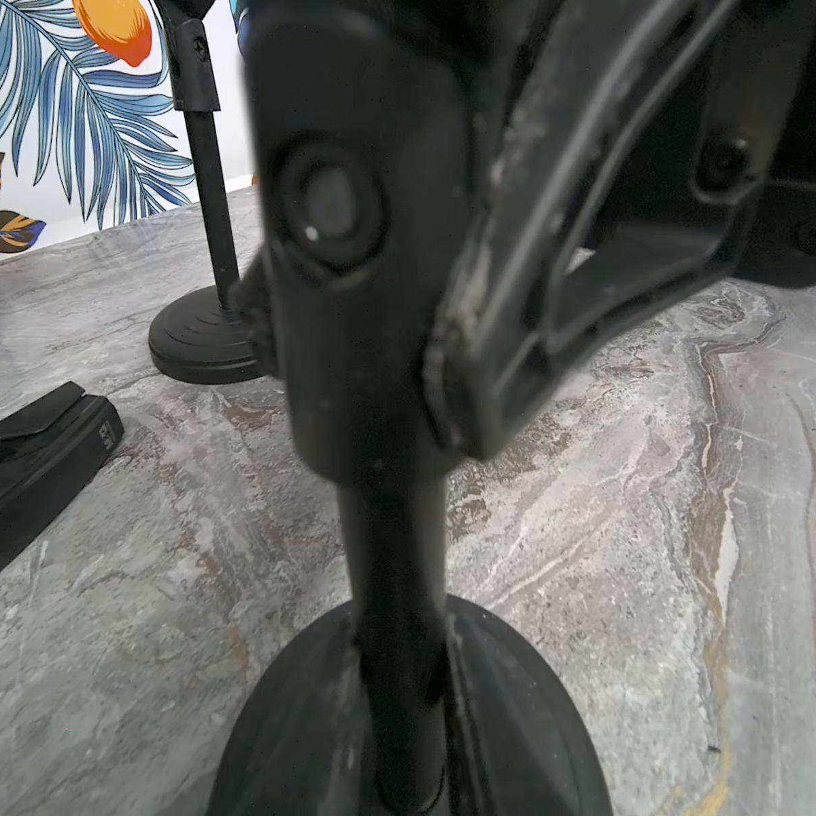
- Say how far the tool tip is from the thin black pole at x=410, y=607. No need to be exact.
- approx 4 cm
